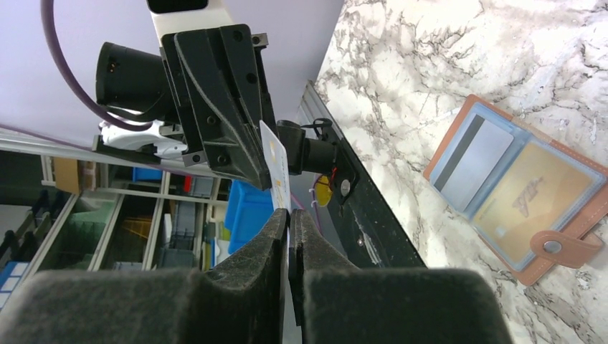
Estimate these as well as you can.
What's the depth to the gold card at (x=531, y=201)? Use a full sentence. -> The camera is separated from the gold card at (x=531, y=201) by 9.6 in.
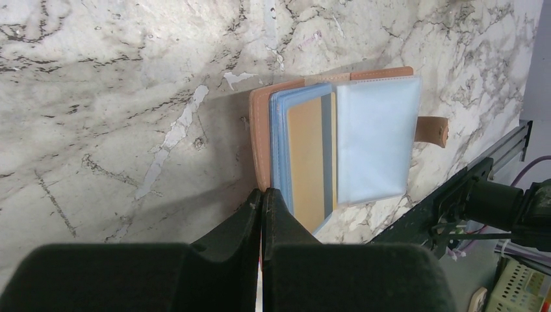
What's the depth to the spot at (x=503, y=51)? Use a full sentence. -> The camera is separated from the spot at (x=503, y=51) by 16.0 in.
